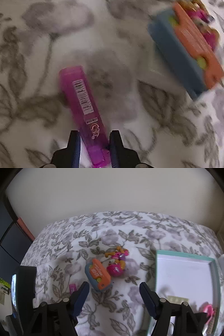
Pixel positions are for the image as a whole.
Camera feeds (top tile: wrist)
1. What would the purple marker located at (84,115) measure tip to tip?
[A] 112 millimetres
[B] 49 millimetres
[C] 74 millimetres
[C]
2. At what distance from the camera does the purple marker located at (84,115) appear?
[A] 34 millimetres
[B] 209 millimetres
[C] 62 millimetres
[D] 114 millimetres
[D]
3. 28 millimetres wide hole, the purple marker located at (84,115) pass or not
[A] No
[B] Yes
[B]
